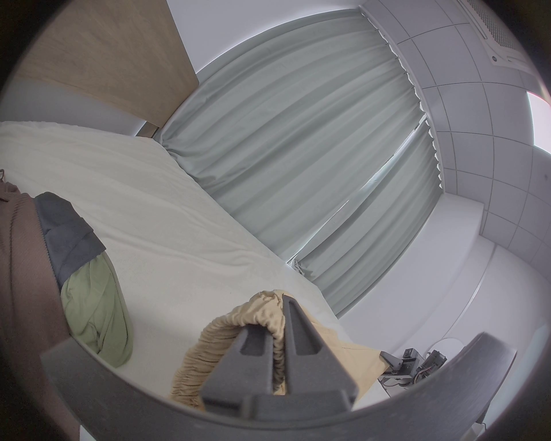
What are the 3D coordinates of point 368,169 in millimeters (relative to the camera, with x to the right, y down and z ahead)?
(845, -468, 1188)

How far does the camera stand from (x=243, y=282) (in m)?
0.504

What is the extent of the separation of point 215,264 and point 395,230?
1.966m

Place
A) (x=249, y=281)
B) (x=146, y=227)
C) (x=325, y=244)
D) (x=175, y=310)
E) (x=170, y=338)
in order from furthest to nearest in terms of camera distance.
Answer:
(x=325, y=244), (x=249, y=281), (x=146, y=227), (x=175, y=310), (x=170, y=338)

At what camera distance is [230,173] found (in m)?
0.976

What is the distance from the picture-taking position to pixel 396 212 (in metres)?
1.424

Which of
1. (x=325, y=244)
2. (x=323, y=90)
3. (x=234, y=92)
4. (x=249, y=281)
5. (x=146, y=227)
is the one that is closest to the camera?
(x=146, y=227)

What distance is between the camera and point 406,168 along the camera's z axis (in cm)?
124.7

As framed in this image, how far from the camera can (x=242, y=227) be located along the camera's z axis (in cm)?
105.6

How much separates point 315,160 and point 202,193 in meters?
0.836

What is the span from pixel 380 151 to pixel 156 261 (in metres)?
1.714

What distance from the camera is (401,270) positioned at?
1.611 m

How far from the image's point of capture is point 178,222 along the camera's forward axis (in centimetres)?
44.1

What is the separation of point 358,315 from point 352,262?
2.880ft

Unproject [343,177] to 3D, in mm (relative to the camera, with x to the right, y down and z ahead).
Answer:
(564, -364, 1156)

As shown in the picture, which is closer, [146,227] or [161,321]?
[161,321]

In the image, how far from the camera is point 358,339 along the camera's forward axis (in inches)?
57.65

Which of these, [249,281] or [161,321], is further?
[249,281]

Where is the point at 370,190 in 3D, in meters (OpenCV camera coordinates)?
(0.904, -0.285, 1.257)

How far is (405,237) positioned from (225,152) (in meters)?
2.288

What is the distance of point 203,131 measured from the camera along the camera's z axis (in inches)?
32.57

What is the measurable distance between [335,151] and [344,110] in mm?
353

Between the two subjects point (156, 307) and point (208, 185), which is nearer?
point (156, 307)
